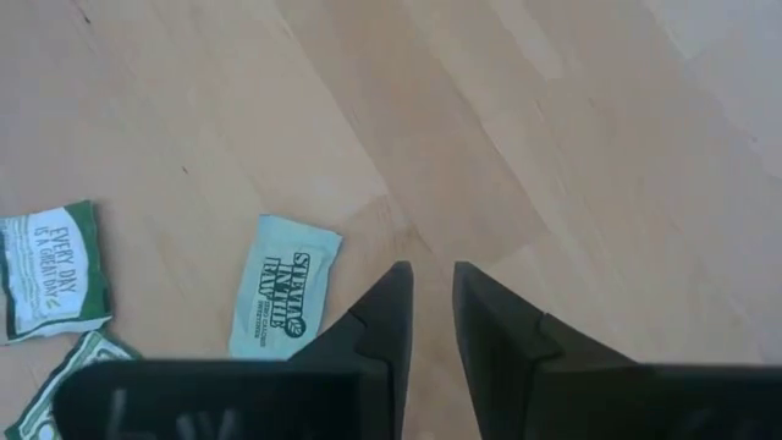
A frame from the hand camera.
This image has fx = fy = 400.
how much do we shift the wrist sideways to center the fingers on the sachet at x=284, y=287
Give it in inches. Left: 2.1 inches
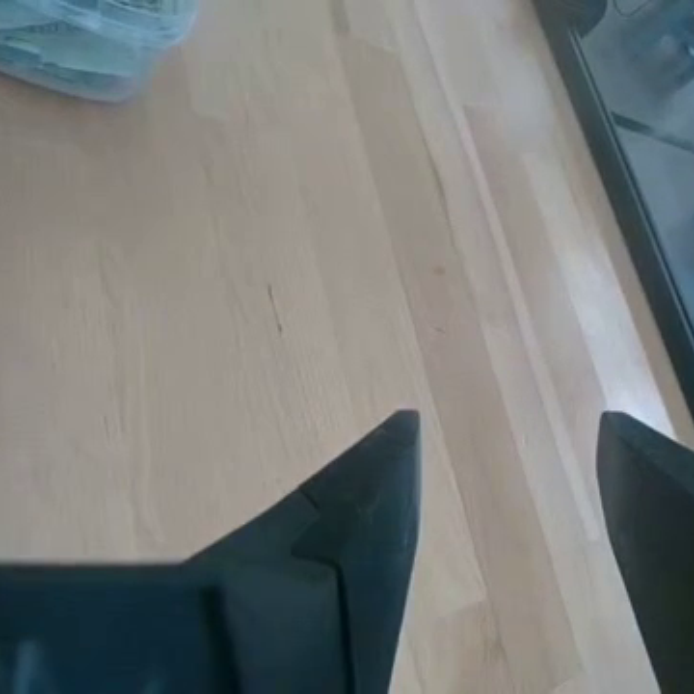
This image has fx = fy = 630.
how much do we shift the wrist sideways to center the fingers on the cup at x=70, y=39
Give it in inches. Left: 5.5 inches
